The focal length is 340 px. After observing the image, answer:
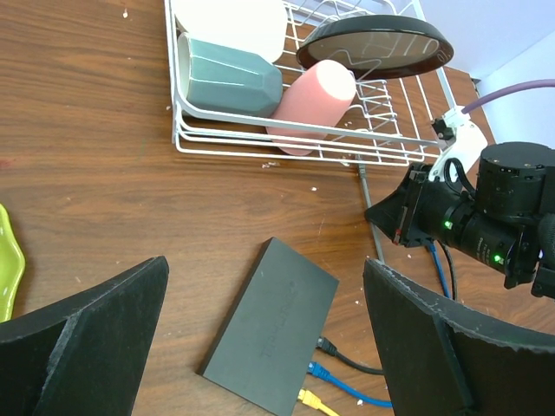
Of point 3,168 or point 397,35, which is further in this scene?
point 397,35

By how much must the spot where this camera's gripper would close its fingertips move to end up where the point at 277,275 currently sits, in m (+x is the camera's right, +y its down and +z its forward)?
(0.002, 0.046, 0.221)

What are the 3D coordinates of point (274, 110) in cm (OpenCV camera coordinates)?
(-1.0, -11.7, 39.6)

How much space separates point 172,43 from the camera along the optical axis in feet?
1.135

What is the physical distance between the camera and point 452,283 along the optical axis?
0.510 m

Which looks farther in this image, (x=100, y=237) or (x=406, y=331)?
(x=100, y=237)

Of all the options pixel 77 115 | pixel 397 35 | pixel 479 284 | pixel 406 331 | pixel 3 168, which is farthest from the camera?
pixel 479 284

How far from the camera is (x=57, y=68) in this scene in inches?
14.02

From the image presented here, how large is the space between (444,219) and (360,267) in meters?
0.139

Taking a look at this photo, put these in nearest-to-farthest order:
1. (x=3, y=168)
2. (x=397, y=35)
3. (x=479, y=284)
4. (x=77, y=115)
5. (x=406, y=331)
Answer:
(x=406, y=331) < (x=3, y=168) < (x=77, y=115) < (x=397, y=35) < (x=479, y=284)

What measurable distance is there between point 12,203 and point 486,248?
0.437m

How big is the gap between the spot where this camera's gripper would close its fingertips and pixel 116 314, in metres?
0.063

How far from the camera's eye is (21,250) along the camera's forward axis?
0.955ft

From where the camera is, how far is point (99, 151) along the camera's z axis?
0.348 meters

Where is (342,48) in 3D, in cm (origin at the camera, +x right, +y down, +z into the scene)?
(7.7, -21.2, 44.1)

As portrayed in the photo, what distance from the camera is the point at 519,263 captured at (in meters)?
0.305

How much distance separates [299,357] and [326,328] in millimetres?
65

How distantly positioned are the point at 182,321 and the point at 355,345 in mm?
212

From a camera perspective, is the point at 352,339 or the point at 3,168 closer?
the point at 3,168

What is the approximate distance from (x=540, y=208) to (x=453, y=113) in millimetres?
134

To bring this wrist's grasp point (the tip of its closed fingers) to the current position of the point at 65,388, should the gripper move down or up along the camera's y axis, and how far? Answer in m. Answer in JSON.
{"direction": "down", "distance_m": 0.017}

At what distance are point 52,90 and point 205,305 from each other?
273 millimetres

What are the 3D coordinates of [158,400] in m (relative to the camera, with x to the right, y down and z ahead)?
(-0.113, 0.172, 0.302)

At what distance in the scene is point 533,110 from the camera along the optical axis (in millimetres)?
743

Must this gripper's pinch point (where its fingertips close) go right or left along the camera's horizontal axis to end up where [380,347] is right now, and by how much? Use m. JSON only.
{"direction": "right", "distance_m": 0.044}

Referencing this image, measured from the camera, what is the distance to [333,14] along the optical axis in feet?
1.851

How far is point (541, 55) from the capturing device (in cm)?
73.1
